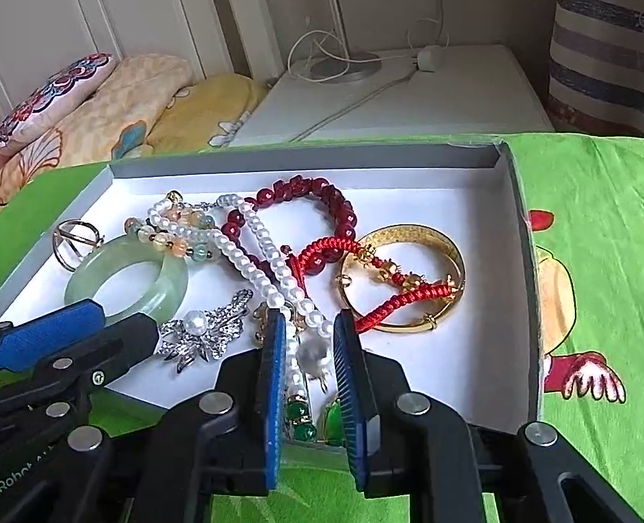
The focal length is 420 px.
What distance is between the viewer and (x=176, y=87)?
867 mm

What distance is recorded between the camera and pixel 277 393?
8.3 cm

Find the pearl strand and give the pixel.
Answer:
(254,266)

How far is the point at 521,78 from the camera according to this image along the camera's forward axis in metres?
0.64

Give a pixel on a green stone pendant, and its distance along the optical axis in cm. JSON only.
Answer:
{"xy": [299, 414], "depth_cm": 14.7}

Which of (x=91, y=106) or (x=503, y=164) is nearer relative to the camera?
(x=503, y=164)

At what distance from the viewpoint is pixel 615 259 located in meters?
0.17

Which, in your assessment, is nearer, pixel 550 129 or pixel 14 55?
pixel 550 129

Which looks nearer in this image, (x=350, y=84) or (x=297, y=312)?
(x=297, y=312)

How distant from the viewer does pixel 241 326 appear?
192mm

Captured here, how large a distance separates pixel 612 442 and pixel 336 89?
723 millimetres

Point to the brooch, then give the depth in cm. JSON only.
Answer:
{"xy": [200, 333], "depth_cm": 18.5}

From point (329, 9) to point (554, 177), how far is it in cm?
77.9

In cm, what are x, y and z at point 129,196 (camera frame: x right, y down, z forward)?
(-15.0, -4.9, 29.8)

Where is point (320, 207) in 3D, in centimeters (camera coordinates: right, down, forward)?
(-0.1, -3.2, 24.6)

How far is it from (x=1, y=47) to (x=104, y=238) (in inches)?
53.38

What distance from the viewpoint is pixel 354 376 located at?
0.09 m

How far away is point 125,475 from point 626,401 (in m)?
0.17

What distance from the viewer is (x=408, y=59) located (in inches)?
30.27

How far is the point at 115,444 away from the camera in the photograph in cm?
7.0
